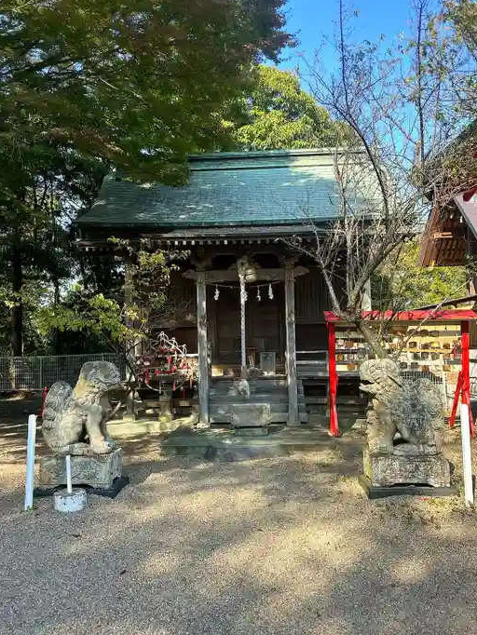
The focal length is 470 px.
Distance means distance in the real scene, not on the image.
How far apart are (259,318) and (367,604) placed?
9083 mm

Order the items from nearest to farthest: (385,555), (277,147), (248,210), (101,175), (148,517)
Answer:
1. (385,555)
2. (148,517)
3. (248,210)
4. (101,175)
5. (277,147)

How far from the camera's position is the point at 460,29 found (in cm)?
310

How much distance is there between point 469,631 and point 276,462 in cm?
430

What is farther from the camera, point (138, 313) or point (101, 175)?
point (101, 175)

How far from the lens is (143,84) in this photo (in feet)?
21.8

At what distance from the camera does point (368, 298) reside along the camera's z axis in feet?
31.6

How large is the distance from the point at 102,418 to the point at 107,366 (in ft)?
2.03

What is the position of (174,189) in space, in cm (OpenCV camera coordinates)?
(-164, -330, 1202)

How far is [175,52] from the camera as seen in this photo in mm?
6506

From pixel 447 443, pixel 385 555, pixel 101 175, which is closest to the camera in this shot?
pixel 385 555

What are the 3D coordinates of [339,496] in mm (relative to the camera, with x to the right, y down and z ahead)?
(1132, 2006, 5229)

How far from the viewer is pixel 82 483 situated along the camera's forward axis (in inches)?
212

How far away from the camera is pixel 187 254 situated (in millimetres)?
8740

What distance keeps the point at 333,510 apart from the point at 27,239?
14.5 metres

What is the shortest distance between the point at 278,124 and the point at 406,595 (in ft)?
63.0

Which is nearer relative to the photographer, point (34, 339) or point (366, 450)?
point (366, 450)

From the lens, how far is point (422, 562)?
11.8 feet

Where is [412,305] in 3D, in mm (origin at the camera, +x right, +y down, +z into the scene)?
(5604, -377, 15016)

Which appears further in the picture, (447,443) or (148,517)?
(447,443)

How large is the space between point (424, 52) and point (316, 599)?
15.4 feet

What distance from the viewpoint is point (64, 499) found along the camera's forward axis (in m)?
4.94

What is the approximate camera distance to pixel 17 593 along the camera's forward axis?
3362 millimetres
